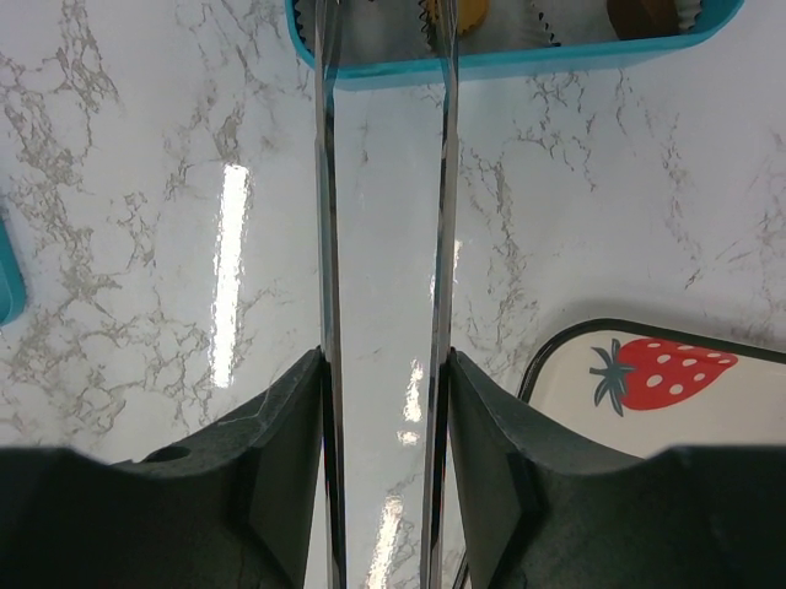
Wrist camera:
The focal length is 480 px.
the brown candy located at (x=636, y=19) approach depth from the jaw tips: 16.2 centimetres
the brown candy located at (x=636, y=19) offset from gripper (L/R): right 11.8 centimetres
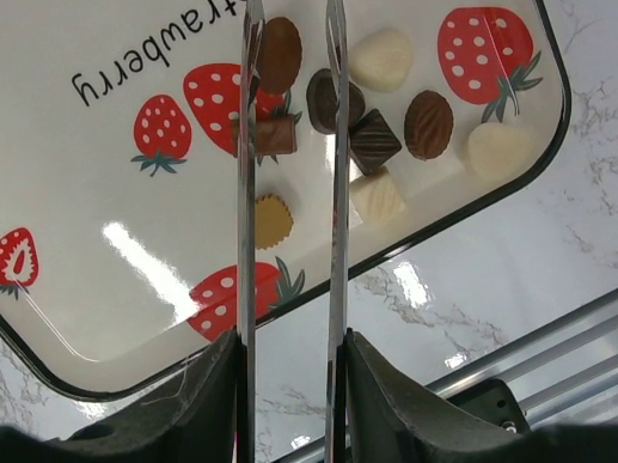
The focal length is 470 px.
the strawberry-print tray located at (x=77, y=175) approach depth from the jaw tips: 13.6 centimetres
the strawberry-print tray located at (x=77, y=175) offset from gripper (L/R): left 12.3 centimetres
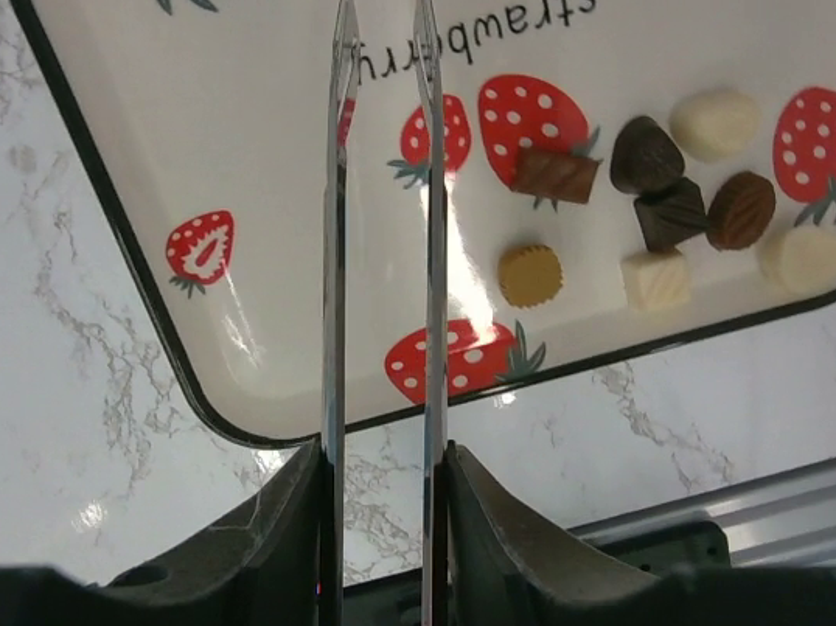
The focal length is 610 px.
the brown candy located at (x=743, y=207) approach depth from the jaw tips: 15.2 centimetres
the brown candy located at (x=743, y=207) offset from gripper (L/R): right 16.4 centimetres
